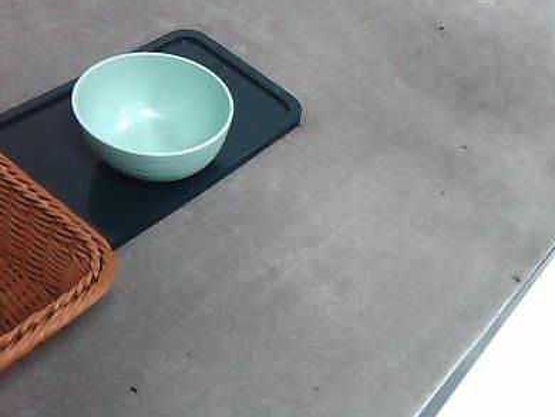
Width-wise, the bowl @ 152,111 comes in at 11.7 cm.
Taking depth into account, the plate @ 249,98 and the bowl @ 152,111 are 9.7 cm apart.
